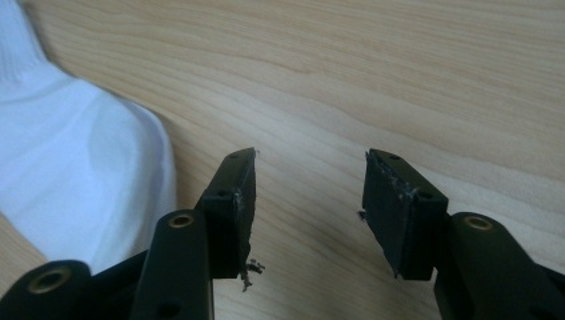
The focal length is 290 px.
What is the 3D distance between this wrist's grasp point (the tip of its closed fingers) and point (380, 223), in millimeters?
35

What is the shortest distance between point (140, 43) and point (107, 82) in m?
0.035

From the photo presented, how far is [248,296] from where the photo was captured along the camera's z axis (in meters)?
0.121

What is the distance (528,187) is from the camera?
120 mm

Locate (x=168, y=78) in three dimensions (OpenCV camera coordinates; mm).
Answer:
(-70, -50, 179)

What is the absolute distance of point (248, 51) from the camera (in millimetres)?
177

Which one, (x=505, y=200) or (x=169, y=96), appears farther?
(x=169, y=96)

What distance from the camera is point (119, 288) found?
62mm

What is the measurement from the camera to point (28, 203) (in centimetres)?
15.3

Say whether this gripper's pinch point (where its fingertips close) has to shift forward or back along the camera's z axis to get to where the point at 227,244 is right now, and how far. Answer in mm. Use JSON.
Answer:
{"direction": "back", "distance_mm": 38}

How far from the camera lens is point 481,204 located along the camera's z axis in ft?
0.396

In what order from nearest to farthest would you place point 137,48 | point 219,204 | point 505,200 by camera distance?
point 219,204 < point 505,200 < point 137,48

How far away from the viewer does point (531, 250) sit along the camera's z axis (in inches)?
4.38

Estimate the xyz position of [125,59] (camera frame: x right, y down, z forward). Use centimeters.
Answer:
(-10.4, -6.7, 19.2)

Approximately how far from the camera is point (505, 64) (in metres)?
0.145

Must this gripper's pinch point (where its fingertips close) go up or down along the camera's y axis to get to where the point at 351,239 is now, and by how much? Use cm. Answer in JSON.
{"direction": "down", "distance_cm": 2.7}

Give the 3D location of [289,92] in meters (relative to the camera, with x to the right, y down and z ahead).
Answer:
(0.004, -0.037, 0.160)

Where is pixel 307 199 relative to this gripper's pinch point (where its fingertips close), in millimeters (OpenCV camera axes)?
(3, 12, 21)

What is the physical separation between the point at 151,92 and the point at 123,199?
74 mm

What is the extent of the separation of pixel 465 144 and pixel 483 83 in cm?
3.7

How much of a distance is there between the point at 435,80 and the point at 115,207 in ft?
0.553

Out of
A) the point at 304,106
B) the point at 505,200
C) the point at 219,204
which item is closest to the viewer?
the point at 219,204

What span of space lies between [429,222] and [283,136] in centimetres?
9.1

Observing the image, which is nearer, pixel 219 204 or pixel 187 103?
pixel 219 204

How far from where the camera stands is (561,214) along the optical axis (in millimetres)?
115

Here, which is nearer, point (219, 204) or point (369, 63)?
point (219, 204)
